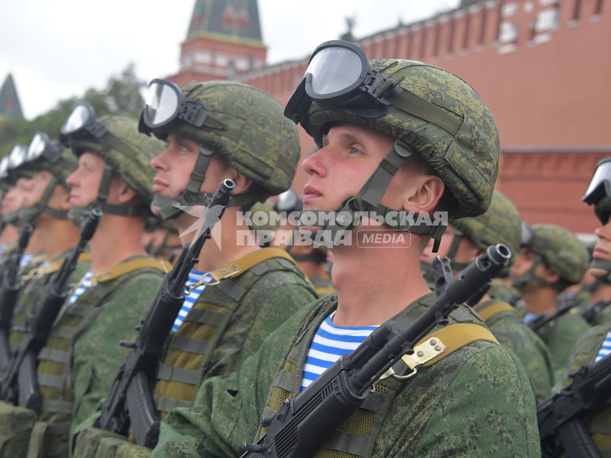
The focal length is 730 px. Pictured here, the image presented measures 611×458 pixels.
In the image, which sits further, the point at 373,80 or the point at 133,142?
the point at 133,142

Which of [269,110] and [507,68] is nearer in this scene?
[269,110]

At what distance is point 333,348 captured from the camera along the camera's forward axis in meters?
2.48

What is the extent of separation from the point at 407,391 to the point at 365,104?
0.97m

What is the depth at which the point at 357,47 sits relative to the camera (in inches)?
101

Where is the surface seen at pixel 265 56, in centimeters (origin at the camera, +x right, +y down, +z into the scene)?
(-306, -1328, 5605)

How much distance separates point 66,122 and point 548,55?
62.7ft

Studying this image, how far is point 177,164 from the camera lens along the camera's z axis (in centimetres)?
410

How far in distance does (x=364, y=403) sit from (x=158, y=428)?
60.0 inches

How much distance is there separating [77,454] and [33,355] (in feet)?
4.88

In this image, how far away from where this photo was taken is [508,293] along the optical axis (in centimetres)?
926

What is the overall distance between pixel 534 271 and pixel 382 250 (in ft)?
20.5

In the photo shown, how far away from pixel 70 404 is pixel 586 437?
2987 mm

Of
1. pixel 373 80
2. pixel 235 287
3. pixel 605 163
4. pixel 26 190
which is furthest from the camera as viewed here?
pixel 26 190

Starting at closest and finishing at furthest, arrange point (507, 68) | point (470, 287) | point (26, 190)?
point (470, 287) < point (26, 190) < point (507, 68)

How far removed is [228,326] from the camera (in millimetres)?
3573

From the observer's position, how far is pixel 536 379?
4.88 m

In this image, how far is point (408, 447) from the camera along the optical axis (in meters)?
2.10

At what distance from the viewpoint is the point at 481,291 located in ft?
14.6

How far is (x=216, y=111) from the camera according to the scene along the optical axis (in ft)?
13.5

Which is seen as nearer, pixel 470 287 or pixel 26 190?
pixel 470 287

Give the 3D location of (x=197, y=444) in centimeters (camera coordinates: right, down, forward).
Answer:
(-40, 81, 273)

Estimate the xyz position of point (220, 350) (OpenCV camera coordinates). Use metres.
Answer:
(-0.41, 0.58, 3.49)
